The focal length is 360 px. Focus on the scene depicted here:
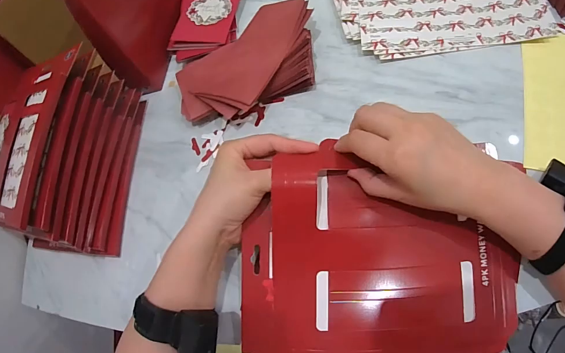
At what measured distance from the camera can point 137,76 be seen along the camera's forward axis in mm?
479

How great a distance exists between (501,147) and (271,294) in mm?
274

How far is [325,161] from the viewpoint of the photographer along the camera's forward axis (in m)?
0.335

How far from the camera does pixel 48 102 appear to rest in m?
0.348

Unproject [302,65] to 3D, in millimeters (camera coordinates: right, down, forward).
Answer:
(22, -128, 399)

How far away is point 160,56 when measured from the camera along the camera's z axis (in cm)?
51.5

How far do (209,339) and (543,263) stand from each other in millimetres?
283

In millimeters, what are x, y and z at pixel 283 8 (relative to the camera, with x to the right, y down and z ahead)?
(-1, -226, 447)

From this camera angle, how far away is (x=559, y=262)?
22.1cm

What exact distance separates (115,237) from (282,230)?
233mm

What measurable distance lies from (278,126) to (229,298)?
0.203 metres

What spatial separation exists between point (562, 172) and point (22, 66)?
724 millimetres

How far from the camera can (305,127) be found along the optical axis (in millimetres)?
407

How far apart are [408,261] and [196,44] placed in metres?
0.407

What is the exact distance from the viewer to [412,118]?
10.69 inches

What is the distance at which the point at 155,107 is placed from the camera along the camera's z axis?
0.498 meters

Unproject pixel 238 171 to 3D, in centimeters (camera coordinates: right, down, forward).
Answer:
(-4.0, -0.4, 32.2)

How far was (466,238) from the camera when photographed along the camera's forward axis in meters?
0.302
